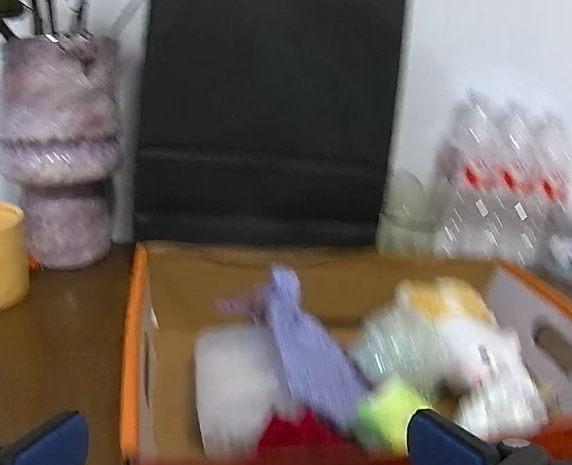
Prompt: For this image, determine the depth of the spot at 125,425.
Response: 18.5 cm.

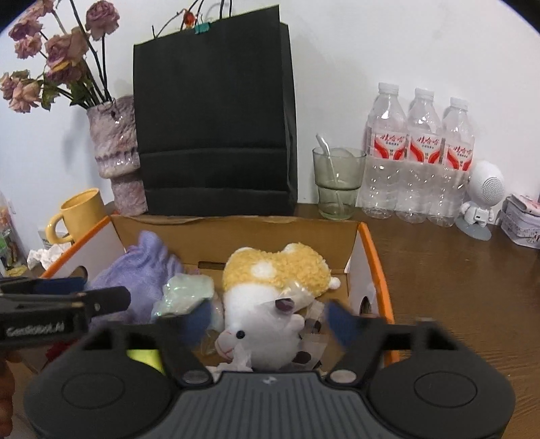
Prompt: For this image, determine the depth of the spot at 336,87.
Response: 34.6 cm.

